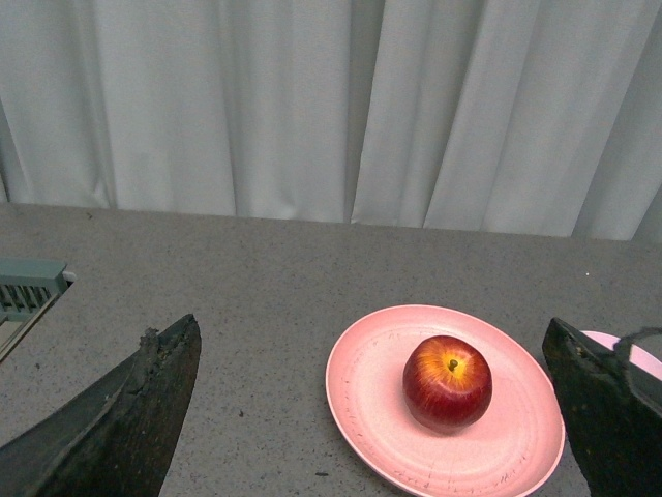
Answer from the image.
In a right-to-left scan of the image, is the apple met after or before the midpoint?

before

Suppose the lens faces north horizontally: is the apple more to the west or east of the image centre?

east

